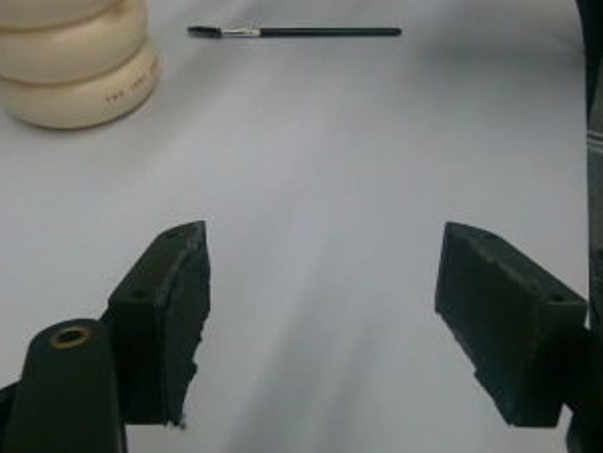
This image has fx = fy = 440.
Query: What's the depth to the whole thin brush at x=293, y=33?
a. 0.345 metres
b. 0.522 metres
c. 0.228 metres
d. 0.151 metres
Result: a.
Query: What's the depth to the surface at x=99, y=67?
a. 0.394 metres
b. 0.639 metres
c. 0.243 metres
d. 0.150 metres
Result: c.
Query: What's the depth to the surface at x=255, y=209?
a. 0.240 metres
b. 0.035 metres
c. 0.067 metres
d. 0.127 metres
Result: a.
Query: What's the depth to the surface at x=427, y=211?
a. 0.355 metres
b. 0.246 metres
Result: b.
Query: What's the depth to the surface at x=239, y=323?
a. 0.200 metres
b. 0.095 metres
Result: a.
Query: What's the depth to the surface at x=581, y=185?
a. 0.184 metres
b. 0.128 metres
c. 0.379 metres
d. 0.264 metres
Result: d.
